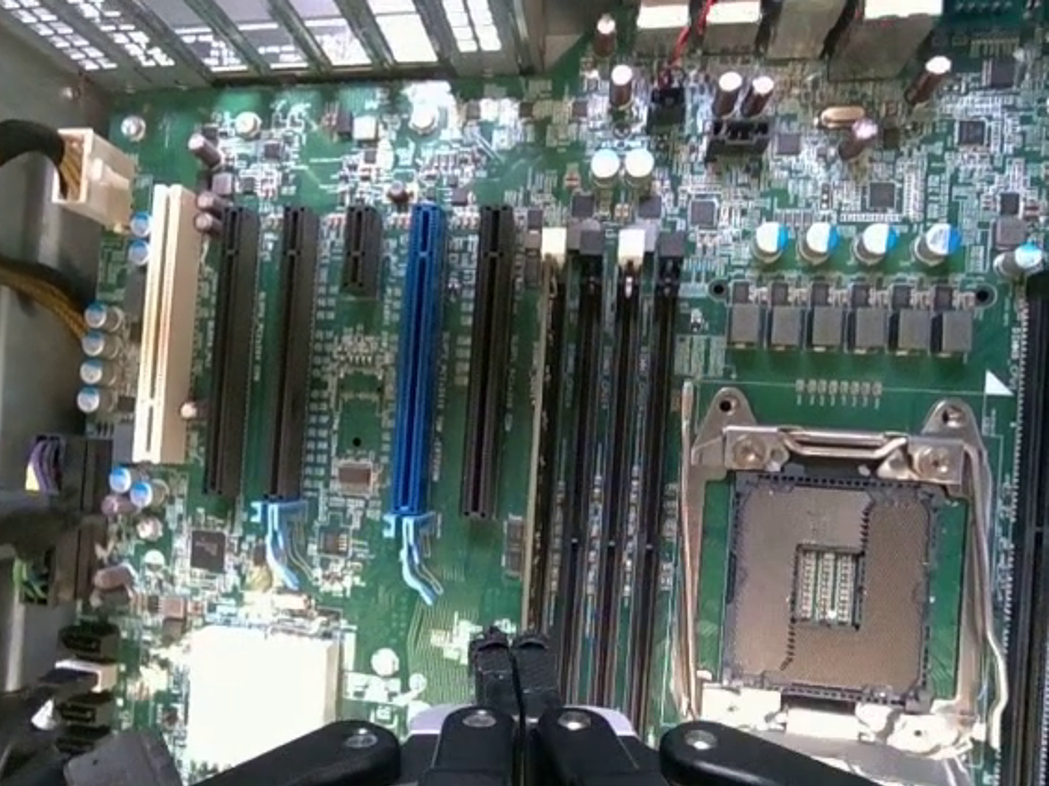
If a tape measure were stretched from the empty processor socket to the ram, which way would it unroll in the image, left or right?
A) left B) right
A
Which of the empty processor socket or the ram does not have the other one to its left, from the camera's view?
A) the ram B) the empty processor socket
A
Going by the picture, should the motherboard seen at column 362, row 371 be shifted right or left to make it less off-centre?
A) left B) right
B
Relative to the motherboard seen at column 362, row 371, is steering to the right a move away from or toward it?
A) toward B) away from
B
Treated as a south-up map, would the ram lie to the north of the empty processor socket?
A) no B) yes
A
